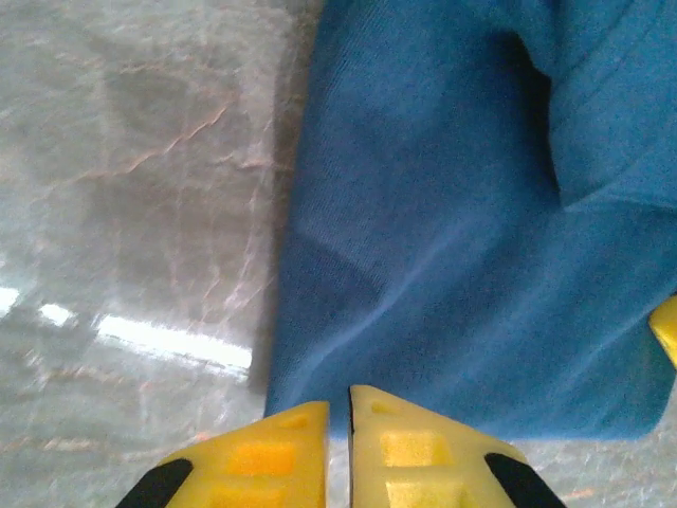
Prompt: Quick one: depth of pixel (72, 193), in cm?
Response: 10.7 cm

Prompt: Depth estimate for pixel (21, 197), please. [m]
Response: 0.104 m

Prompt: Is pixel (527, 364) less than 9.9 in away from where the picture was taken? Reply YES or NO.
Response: YES

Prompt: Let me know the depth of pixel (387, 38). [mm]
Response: 107 mm

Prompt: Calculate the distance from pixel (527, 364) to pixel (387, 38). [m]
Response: 0.130 m

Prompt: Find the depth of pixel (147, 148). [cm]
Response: 10.9 cm

